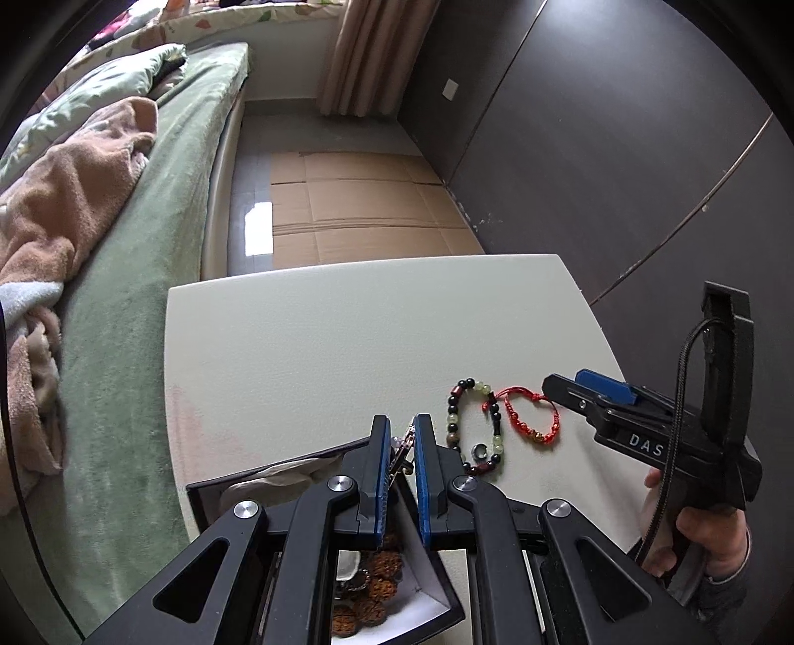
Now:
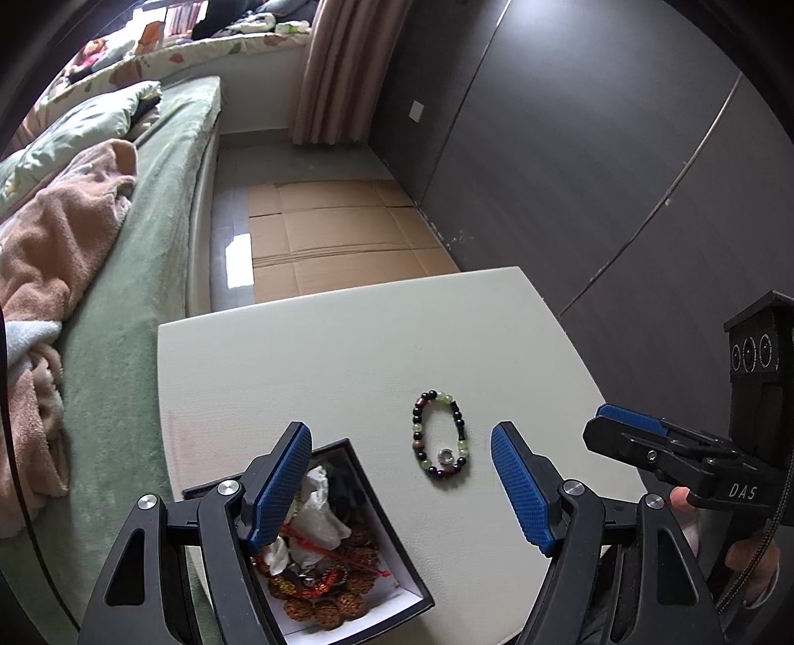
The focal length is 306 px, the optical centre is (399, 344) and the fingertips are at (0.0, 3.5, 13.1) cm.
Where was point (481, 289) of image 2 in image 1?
[516, 272]
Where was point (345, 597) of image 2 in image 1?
[364, 603]
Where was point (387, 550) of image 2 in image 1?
[415, 555]
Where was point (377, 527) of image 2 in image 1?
[407, 529]
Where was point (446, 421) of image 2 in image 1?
[482, 414]
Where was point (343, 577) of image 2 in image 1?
[364, 582]
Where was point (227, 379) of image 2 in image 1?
[241, 351]
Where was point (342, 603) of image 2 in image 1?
[361, 610]
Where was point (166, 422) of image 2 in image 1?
[171, 398]
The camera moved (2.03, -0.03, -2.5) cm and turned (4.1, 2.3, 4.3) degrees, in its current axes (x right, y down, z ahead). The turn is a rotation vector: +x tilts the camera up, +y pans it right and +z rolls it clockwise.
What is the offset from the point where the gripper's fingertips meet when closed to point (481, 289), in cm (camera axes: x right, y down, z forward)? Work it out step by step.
Match in image 1: (516, 272)
Lens distortion: too large to triangulate
Depth by eye ≈ 35.0 cm
Right of the camera ≈ 9.8 cm
Down from the camera ≈ -6.6 cm
From the fingertips = (right, down, depth) − fingertips = (9.8, -6.6, 35.0) − (0.0, 3.5, 13.1) = (9.8, -10.1, 21.9) cm
Between the fingers? no
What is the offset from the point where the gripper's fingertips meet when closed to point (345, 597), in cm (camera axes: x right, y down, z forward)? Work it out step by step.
Match in image 1: (364, 603)
Lens distortion: noticeable, but triangulation still works here
Corrected for the turn = (364, 603) rotated by (-4.1, -2.3, -4.3) degrees = (371, 647)
Parallax in y = 647 − 597 = 50 px
Pixels from centre = 647 − 344 = 303 px
Depth = (focal length × move down − pixels from centre × move ahead) ÷ parallax = (306 × (-0.03) − 303 × (-2.5)) ÷ 50 = (-9.18 − (-757.5)) ÷ 50 = 748.32 ÷ 50 = 15.0 cm
Right of the camera ≈ -3.6 cm
Down from the camera ≈ 16.8 cm
From the fingertips = (right, down, depth) − fingertips = (-3.6, 16.8, 15.0) − (0.0, 3.5, 13.1) = (-3.6, 13.3, 1.9) cm
Between the fingers? no
